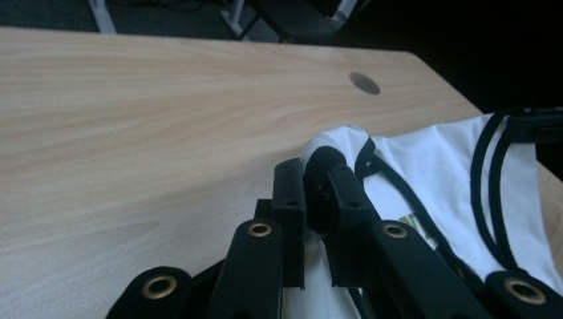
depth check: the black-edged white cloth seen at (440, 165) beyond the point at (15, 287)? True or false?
true
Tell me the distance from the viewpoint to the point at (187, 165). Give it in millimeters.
around 204 mm
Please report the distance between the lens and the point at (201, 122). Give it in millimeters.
around 235 mm
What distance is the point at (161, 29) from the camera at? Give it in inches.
around 61.4 in
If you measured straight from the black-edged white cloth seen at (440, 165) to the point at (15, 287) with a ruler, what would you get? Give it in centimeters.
around 29.9 cm
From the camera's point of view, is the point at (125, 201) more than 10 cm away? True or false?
true
